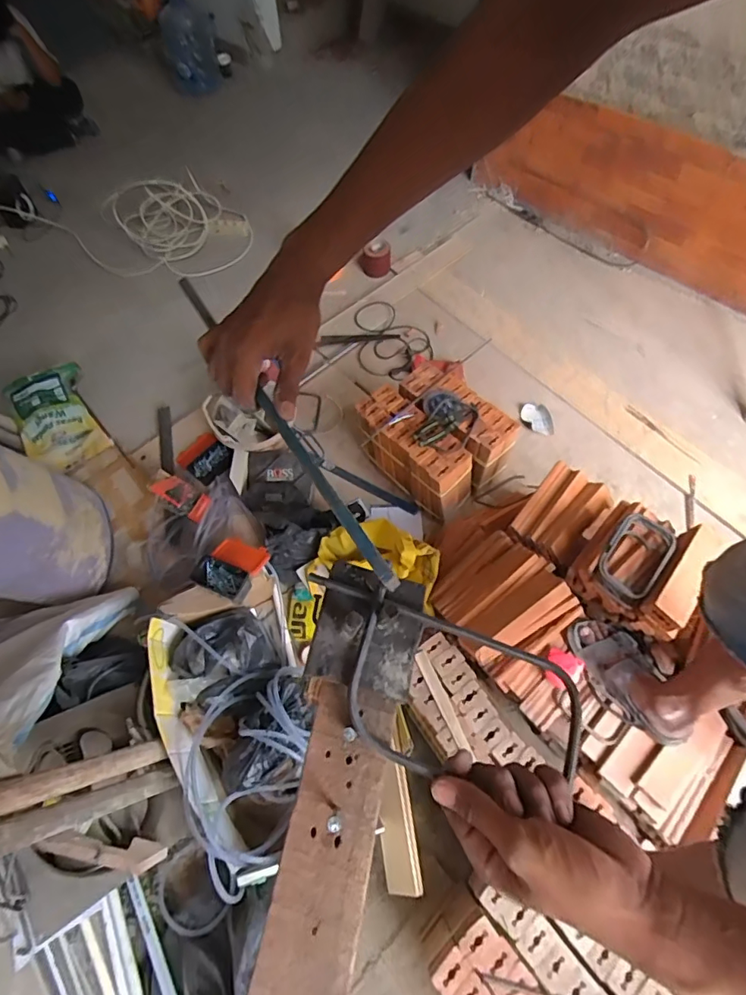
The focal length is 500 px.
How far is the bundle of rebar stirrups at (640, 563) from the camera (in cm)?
99.9
